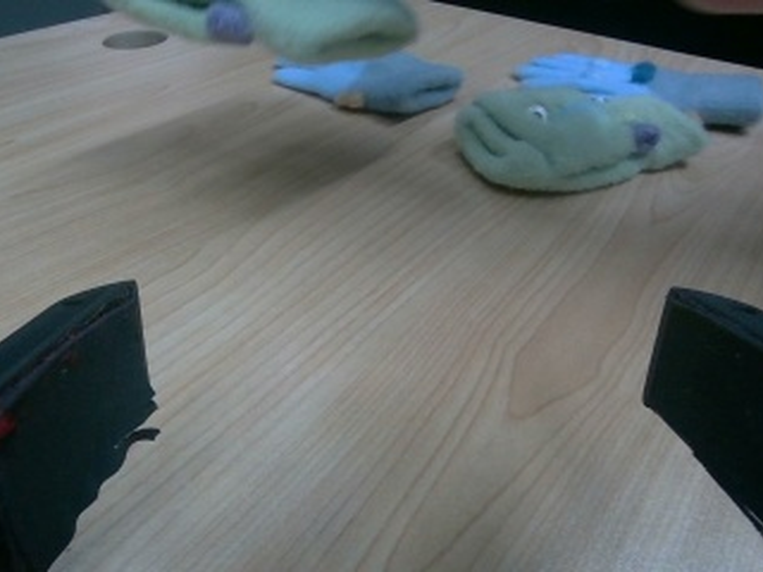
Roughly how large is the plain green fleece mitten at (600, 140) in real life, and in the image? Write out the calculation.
Real span: about 12.4 cm
Endpoints: (458, 140), (704, 140)
Span in pixels = 704 - 458 = 246 px
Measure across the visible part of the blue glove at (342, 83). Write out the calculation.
Real span: about 11.6 cm
Endpoints: (275, 83), (461, 83)
Span in pixels = 461 - 275 = 186 px
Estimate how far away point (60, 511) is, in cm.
6.7
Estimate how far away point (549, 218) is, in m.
0.220
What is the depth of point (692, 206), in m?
0.228
